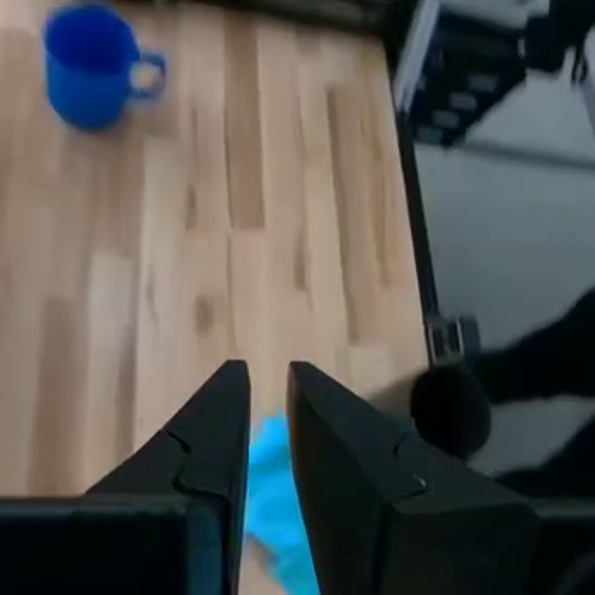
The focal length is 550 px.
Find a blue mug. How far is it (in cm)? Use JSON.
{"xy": [94, 55], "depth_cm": 55.9}
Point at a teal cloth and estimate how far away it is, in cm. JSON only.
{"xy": [273, 524], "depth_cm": 48.7}
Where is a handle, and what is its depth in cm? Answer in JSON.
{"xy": [150, 58], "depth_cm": 53.9}
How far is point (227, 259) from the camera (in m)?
0.585
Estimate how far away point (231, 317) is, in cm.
56.6
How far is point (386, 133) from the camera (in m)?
0.698
